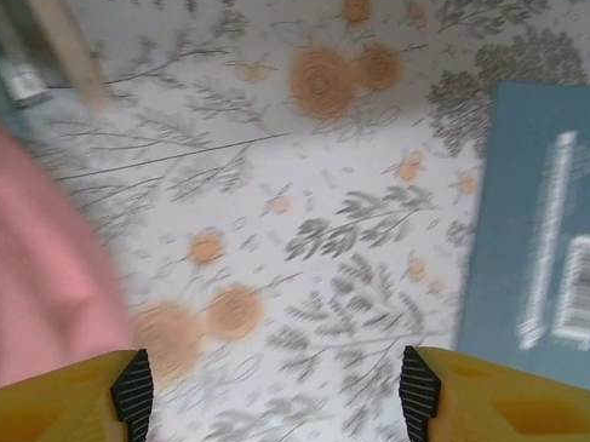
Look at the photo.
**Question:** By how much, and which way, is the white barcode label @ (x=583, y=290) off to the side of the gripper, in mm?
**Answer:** 88 millimeters right

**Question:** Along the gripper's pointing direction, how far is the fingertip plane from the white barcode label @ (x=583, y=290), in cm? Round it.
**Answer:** ~4 centimeters

